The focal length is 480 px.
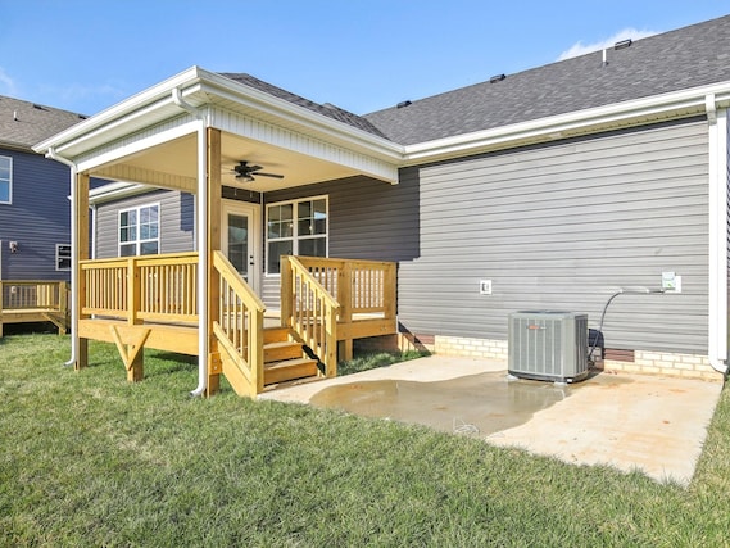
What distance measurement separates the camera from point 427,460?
2.87 metres

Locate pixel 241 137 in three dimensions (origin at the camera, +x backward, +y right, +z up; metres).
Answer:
(-5.30, -1.34, 1.49)

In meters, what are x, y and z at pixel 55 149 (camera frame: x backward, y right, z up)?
(-6.75, -4.24, 1.71)

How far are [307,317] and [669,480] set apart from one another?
396cm

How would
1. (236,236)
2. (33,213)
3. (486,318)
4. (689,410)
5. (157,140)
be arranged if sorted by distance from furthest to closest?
(33,213)
(236,236)
(486,318)
(157,140)
(689,410)

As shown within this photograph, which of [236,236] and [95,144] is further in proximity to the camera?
[236,236]

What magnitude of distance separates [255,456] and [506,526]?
159 cm

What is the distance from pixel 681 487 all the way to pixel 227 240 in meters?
8.06

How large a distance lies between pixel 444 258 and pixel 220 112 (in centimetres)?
370

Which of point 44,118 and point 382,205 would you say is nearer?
point 382,205

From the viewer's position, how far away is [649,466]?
8.95ft

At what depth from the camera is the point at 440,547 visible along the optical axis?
6.45ft

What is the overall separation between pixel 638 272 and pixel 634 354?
0.96m

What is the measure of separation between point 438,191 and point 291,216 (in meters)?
3.11

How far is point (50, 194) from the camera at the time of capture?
1455cm

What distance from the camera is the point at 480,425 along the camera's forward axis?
3607 mm

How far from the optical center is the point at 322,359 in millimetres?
5641

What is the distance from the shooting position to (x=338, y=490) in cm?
249

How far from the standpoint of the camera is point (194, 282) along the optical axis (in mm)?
5245

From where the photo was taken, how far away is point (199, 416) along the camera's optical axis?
4.02 meters

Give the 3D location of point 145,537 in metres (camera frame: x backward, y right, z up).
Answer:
(-2.13, -0.96, -1.15)

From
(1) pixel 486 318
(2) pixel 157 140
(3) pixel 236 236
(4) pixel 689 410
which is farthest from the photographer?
(3) pixel 236 236

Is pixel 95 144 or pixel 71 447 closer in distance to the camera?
pixel 71 447
